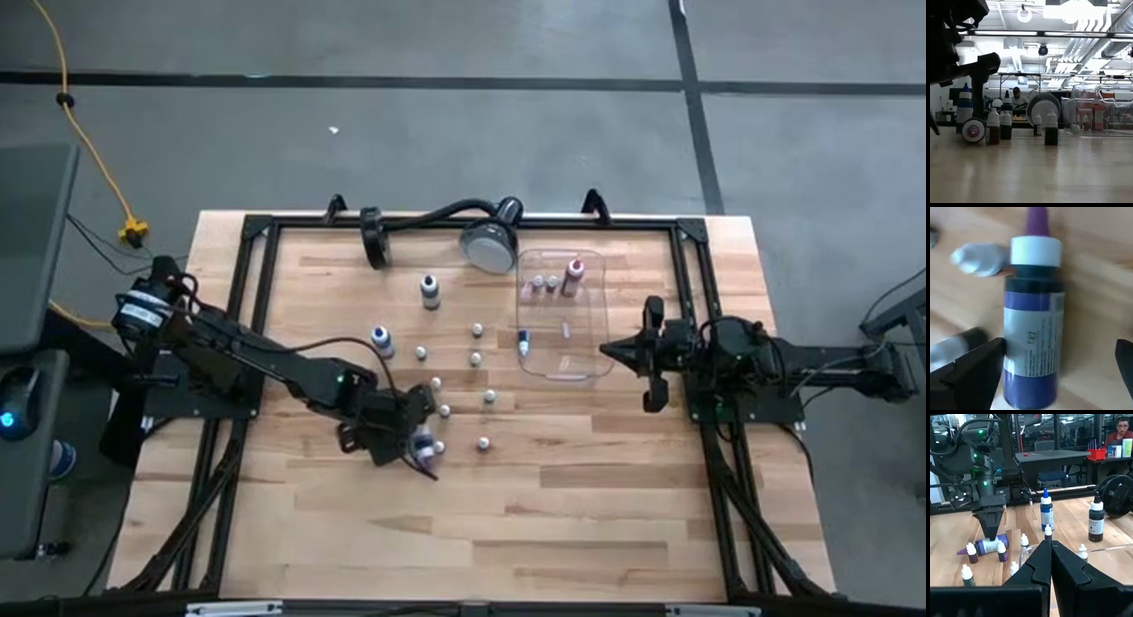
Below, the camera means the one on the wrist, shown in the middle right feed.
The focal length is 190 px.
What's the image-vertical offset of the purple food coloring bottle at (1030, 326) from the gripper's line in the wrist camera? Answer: 1.7 cm up
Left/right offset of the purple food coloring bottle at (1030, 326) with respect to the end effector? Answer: 1.8 cm to the left
